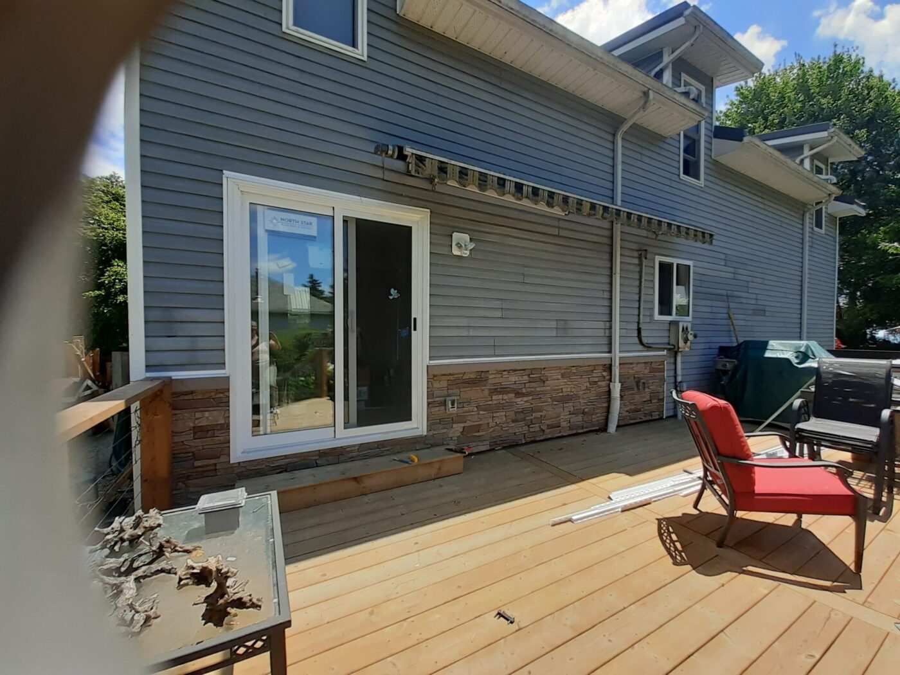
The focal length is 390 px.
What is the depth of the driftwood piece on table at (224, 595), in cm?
132.2
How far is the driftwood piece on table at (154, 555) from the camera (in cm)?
151.3
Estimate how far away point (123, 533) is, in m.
1.651
